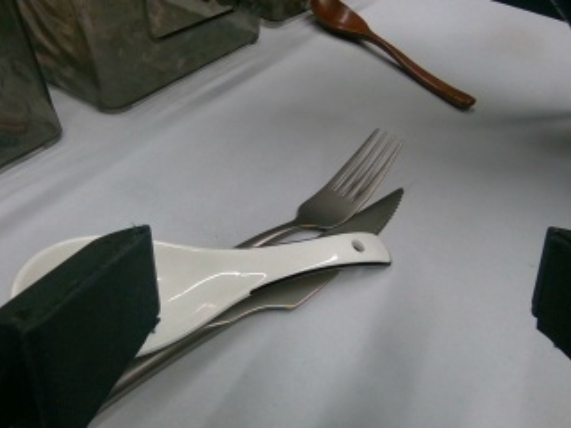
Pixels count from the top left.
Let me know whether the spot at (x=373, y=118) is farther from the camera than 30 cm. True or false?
false
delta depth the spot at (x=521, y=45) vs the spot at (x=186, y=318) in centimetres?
roughly 25.1 cm
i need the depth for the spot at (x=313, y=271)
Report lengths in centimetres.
roughly 14.8 cm
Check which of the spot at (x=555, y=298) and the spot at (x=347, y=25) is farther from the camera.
the spot at (x=347, y=25)
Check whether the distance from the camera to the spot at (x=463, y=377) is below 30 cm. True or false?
true
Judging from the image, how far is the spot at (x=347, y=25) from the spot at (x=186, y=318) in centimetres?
roughly 29.5 cm
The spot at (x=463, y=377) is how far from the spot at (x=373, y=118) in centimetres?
roughly 16.8 cm
